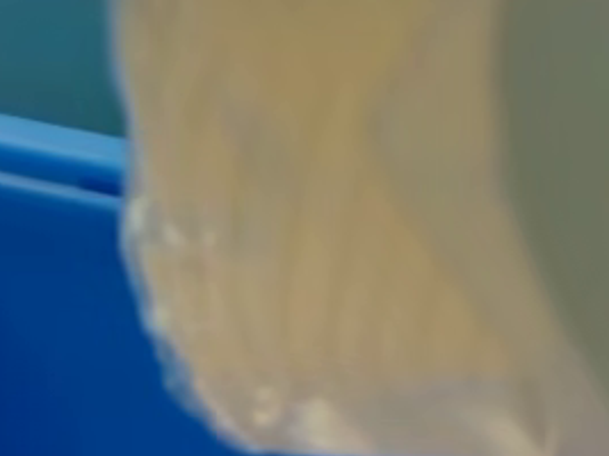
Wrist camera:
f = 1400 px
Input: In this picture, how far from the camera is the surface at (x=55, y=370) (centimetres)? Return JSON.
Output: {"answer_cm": 29.0}
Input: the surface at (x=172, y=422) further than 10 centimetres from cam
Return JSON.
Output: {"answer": true}
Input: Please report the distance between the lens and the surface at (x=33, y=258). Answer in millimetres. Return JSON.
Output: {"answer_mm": 265}
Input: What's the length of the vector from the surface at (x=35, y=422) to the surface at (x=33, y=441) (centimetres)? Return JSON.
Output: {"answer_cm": 0.7}
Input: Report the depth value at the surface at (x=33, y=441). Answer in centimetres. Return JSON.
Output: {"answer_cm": 30.9}
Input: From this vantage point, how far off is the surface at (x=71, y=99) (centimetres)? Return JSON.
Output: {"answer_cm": 43.2}
